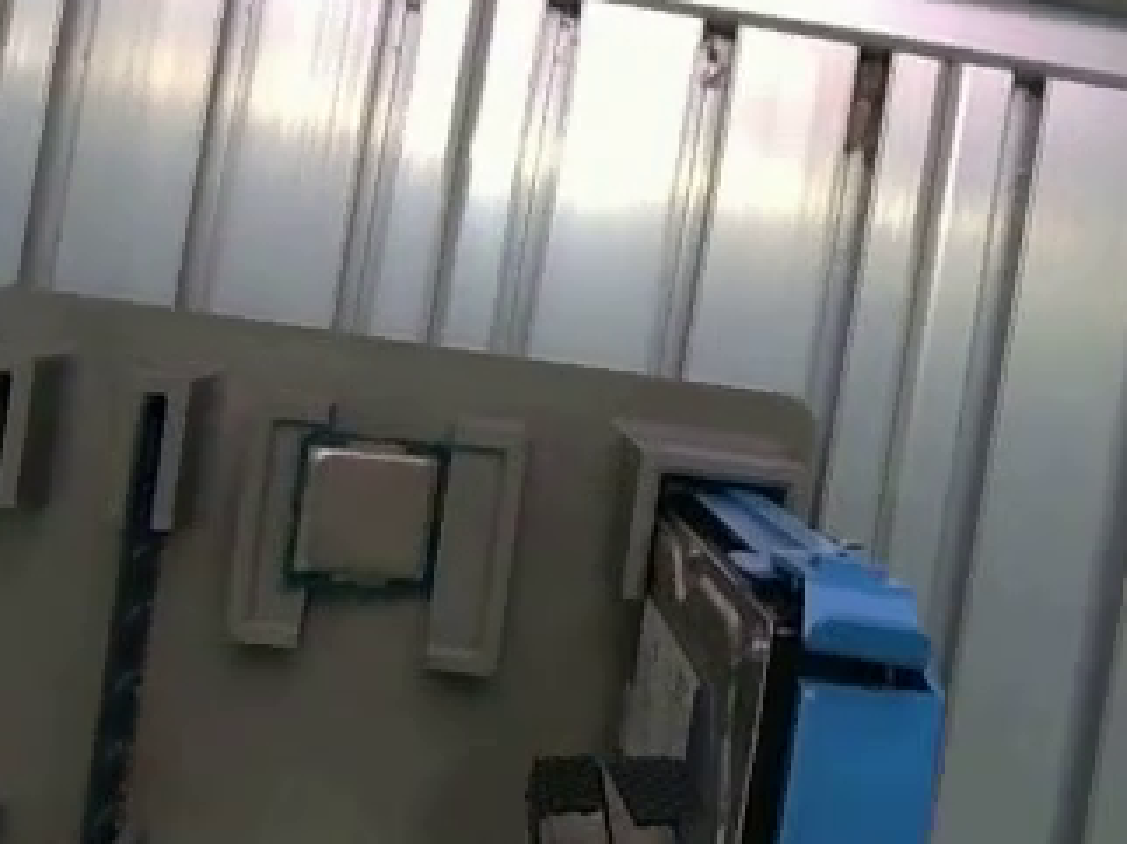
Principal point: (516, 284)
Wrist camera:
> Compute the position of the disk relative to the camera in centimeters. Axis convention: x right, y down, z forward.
(3.2, 5.8, 22.8)
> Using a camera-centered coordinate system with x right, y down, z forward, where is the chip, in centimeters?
(-3.7, 5.3, 32.9)
